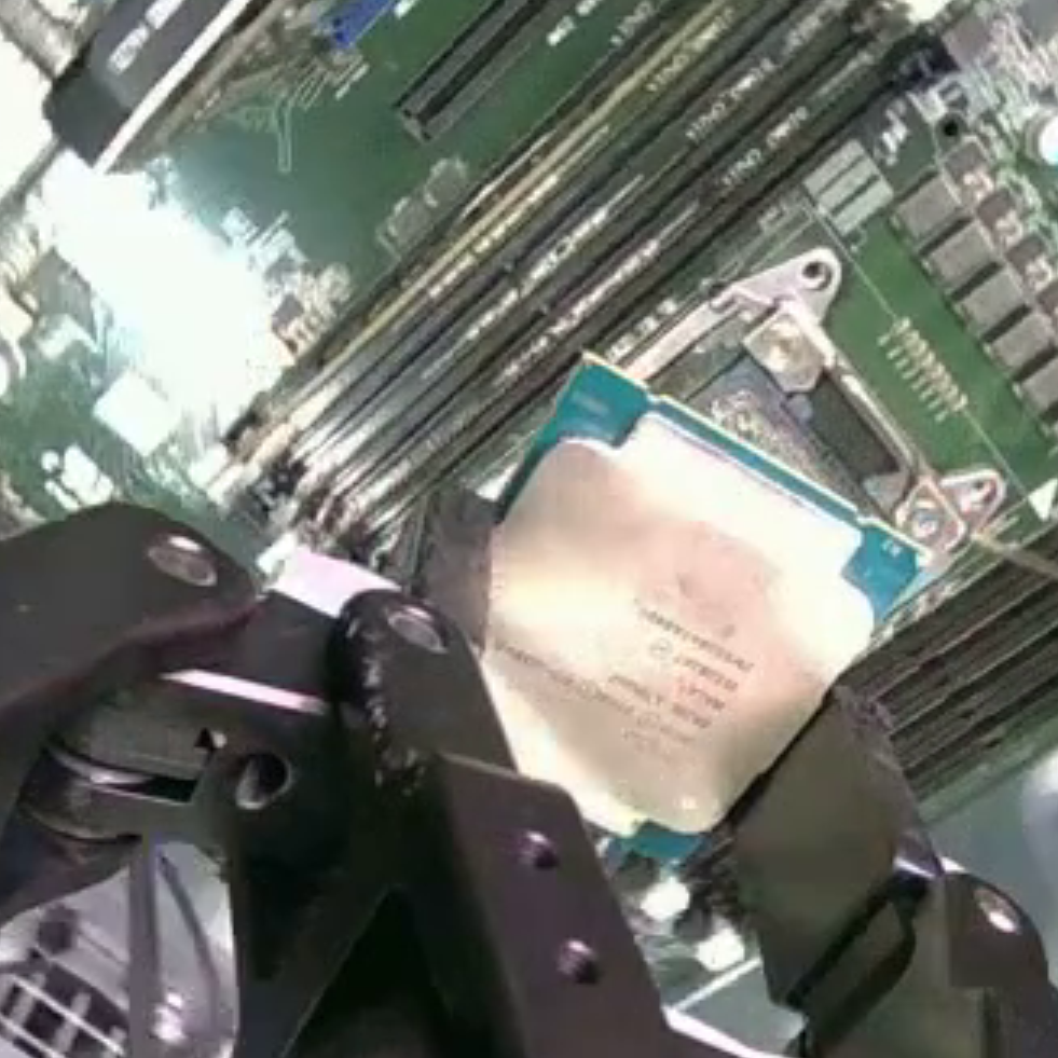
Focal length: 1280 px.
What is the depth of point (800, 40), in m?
0.216
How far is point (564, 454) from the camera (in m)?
0.133
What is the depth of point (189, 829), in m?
0.104
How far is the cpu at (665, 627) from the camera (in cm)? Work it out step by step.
Physical size ≈ 4.3 cm
Opposite edges: (492, 526), (813, 714)
Apparent size = sqrt((813 - 492)^2 + (714 - 526)^2) = 372 px
Depth = focal length * physical size / apparent size = 1280 * 4.3 / 372 = 14.8 cm
